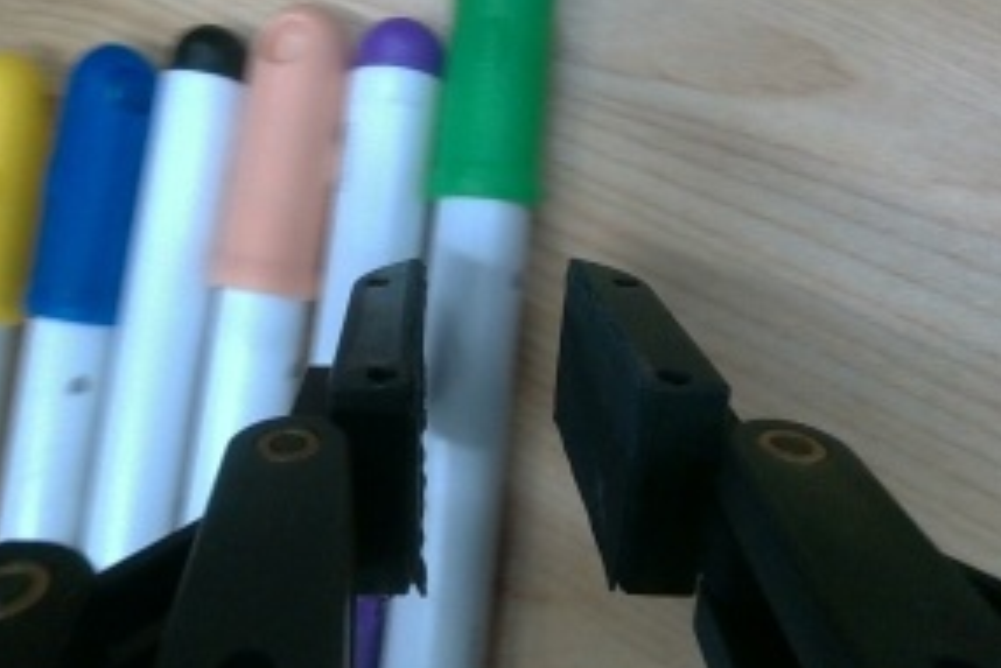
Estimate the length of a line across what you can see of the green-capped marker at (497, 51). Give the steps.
Physical size ≈ 1.5 cm
Edge pixels: (450, 47), (551, 57)
Size in the image = √((551 - 450)² + (57 - 47)²) = 101 px
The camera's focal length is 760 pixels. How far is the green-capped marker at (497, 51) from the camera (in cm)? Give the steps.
Depth = focal length × physical size / size in the image = 760 × 1.5 / 101 = 11.3 cm
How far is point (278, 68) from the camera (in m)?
0.12
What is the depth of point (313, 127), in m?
0.12
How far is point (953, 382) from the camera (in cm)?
11.2
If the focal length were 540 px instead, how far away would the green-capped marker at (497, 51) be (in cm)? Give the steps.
Depth = focal length × physical size / size in the image = 540 × 1.5 / 101 = 8.0 cm
